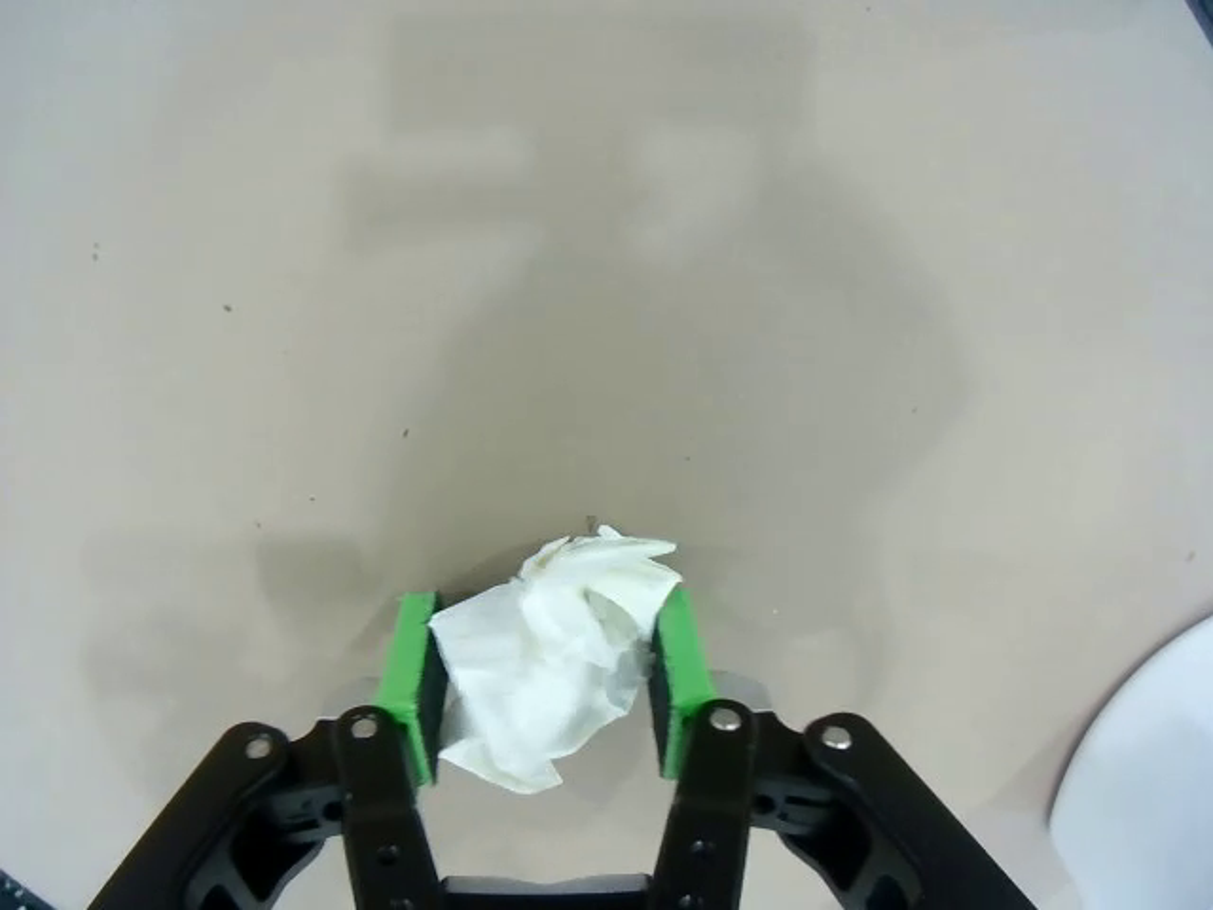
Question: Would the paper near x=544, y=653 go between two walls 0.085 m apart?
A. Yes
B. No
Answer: A

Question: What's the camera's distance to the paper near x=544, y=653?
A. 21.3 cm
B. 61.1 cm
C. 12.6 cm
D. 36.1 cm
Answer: C

